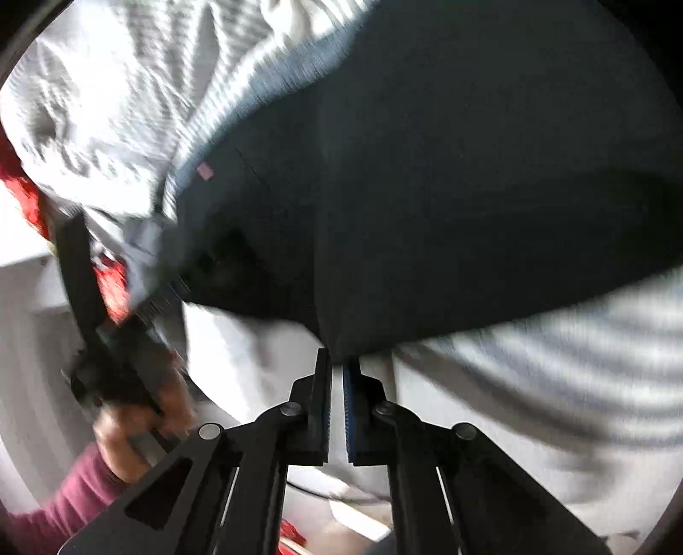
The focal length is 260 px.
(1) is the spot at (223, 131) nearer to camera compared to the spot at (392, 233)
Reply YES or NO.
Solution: NO
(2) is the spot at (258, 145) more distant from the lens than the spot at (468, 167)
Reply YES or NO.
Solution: YES
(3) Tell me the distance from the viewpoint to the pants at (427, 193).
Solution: about 4.3 inches
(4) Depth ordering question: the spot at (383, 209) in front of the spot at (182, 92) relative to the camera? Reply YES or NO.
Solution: YES
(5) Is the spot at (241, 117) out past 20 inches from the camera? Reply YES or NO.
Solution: NO
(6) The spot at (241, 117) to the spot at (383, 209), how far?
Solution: about 7.5 inches
